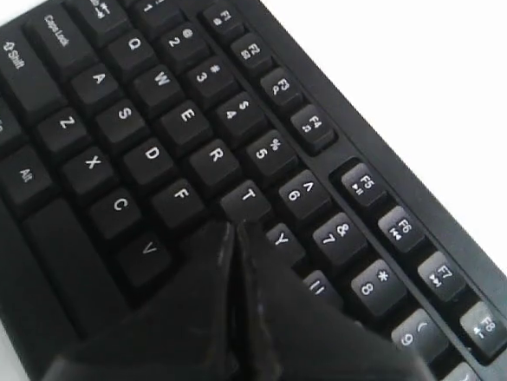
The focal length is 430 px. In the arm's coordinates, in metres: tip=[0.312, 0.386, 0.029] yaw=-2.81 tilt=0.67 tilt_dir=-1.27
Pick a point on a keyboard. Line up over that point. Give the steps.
Keyboard: pixel (144, 108)
Spot straight below the gripper: (230, 279)
Error right in the image ≈ -0.033 m
Error up in the image ≈ 0.061 m
Image right, in the arm's axes = (cos(yaw), sin(yaw)) = (cos(-2.81), sin(-2.81)) = (-0.946, -0.326)
Image up, in the arm's axes = (-sin(yaw), cos(yaw)) = (0.326, -0.946)
Move = error right × image right + error up × image up = -0.033 × (-0.946, -0.326) + 0.061 × (0.326, -0.946) = (0.051, -0.047) m
New position = tip + move = (0.312, 0.386) + (0.051, -0.047) = (0.363, 0.339) m
Length of the move = √(0.051² + (-0.047)²) = 0.069 m
Lined up before moving (within 0.02 m)? 0.069 ≥ 0.02, so no
